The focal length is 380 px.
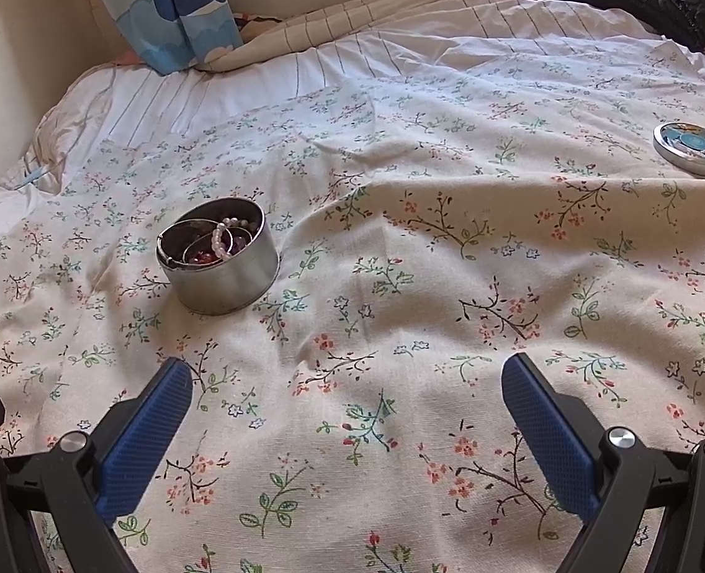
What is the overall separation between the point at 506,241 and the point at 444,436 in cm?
14.9

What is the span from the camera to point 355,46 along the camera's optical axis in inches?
27.74

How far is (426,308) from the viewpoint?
23.8cm

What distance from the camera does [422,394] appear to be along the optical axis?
183 millimetres

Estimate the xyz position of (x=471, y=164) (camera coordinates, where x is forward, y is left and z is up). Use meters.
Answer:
(0.310, -0.104, 0.105)

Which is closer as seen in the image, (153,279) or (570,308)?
(570,308)

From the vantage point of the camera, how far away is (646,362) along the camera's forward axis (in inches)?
6.29

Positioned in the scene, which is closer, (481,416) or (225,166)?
(481,416)

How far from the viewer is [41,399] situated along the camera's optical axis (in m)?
0.243

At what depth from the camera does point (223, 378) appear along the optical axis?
23.4cm

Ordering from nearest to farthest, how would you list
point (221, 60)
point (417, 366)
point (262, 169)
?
1. point (417, 366)
2. point (262, 169)
3. point (221, 60)

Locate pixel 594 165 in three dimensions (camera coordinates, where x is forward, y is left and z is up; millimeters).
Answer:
(274, -214, 101)

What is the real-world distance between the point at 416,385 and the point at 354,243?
143 mm

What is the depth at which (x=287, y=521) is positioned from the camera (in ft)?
0.500

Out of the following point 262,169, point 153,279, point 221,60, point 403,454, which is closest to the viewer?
point 403,454

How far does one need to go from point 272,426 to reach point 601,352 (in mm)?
189

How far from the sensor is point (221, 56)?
0.843 metres

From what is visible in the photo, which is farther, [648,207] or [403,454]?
[648,207]

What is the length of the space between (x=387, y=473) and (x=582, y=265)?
0.178 m

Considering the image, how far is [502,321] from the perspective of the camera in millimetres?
230

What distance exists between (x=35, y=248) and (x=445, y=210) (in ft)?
1.781

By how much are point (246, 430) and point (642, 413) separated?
207 mm

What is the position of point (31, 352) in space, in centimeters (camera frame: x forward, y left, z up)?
(29.1, 33.4, -7.8)
